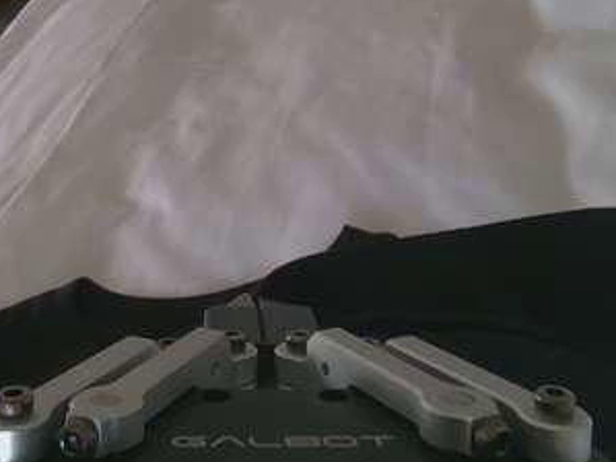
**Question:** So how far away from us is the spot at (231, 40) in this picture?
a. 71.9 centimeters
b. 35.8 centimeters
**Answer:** a. 71.9 centimeters

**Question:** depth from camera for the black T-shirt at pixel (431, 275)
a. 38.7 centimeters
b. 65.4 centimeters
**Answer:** a. 38.7 centimeters

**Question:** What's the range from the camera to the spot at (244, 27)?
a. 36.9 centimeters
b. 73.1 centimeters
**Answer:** b. 73.1 centimeters

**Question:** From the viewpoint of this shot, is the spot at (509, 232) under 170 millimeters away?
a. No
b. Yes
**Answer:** a. No

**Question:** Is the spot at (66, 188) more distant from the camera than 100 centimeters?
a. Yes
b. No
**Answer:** b. No

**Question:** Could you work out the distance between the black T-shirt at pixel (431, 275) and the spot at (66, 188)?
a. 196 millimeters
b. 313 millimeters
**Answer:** b. 313 millimeters

